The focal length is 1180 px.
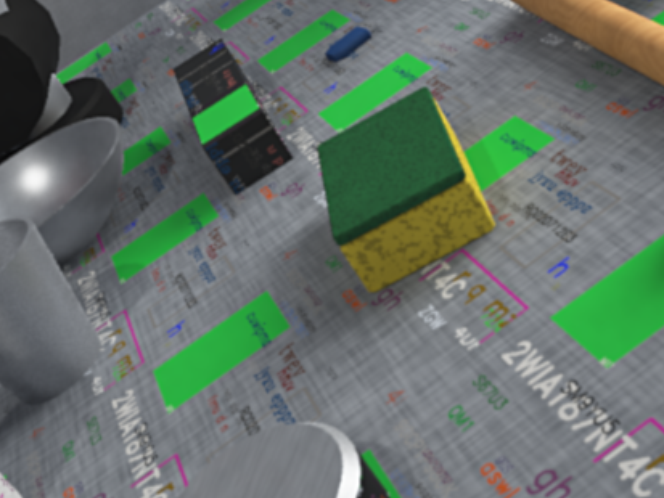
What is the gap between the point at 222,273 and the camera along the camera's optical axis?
25.67 inches

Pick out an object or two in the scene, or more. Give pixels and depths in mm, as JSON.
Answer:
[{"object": "box", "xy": [230, 118], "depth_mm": 721}, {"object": "bowl", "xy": [39, 193], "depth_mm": 858}]

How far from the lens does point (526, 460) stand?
0.421 meters

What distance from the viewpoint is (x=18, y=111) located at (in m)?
0.882

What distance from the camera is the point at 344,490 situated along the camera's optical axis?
0.405 metres

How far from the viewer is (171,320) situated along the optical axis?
64.1cm

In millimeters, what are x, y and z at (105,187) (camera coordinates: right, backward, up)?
(-145, -753, 40)

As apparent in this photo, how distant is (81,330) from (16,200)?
0.248m

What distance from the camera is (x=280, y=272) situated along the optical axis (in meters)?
0.620

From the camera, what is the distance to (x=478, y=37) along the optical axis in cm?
72.0

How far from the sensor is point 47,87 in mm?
903

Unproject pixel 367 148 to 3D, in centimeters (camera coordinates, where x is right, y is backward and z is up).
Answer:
(1.8, -59.2, 5.1)
